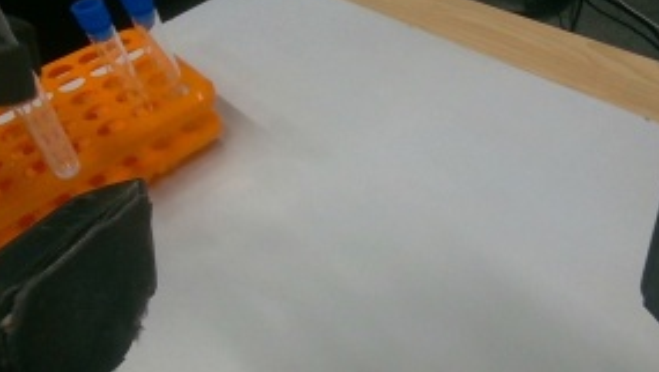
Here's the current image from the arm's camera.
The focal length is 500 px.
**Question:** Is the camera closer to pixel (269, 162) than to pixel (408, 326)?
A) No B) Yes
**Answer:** A

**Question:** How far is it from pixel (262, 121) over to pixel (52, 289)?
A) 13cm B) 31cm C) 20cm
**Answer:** B

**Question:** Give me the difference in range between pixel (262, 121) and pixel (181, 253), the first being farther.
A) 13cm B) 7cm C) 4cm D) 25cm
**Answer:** B

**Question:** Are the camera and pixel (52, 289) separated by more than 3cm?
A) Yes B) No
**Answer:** A

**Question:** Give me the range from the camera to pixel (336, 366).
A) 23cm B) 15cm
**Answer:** A

